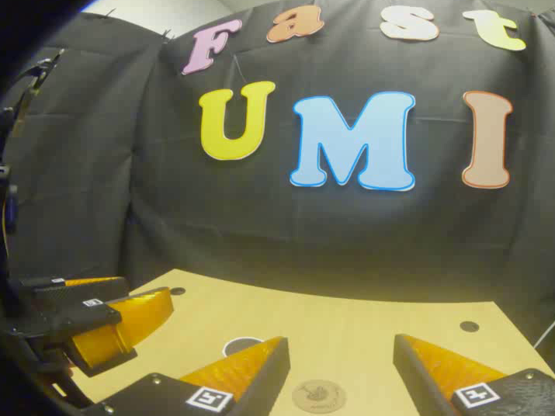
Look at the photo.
Input: Measure the straight-line distance from the round brown cork coaster near column 319, row 396 to the spot at pixel column 469, row 132. (Unit: centimeters) No need to be exact. Number only.
Output: 76
Input: Order the round brown cork coaster near column 319, row 396 and the spot at pixel column 316, row 218 by distance to the camera: which is closest?
Output: round brown cork coaster near column 319, row 396
Input: Give me the depth of the spot at pixel column 277, row 119. (Unit: centimeters) No need to be exact. Number only.
Output: 75
Input: distance from camera to the spot at pixel column 323, row 234? (Unit: centimeters) No need to be exact. Number only.
Output: 72
